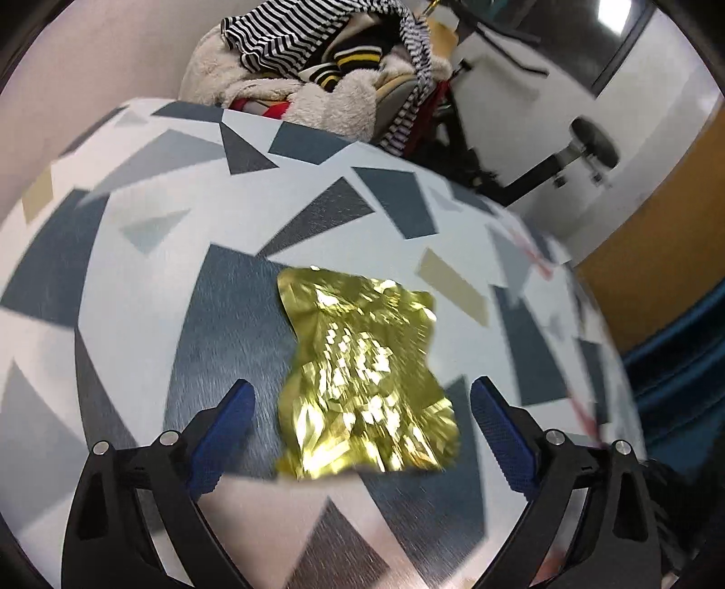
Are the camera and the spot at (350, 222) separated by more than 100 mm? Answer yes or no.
yes
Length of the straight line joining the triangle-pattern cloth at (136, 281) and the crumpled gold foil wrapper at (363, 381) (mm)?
159 mm
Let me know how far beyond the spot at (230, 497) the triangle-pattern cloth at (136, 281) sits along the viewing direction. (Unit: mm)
36 mm
